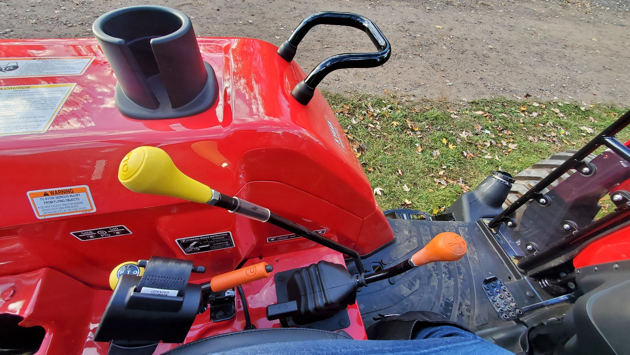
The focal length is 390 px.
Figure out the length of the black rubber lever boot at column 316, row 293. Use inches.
5.0 in
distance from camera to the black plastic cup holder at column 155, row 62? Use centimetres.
44.9 cm
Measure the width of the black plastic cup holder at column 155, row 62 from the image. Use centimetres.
11.1 cm
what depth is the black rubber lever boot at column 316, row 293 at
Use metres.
0.504 m
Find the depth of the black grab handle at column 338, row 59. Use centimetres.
48.5 cm
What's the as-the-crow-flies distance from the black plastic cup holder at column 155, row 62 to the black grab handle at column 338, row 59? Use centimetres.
21.6 cm
